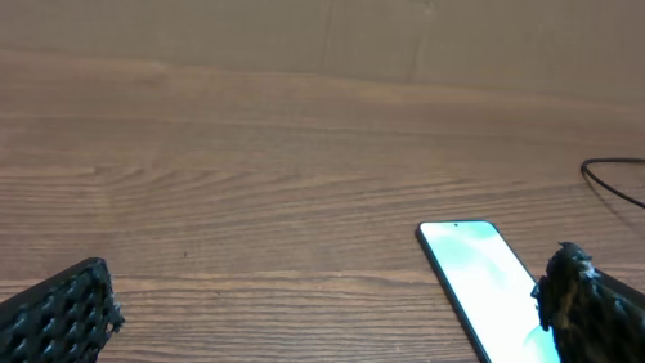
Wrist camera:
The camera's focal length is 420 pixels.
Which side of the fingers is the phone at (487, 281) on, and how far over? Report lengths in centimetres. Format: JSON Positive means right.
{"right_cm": 13.1}
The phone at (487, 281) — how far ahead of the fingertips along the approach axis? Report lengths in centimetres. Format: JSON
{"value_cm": 16.7}
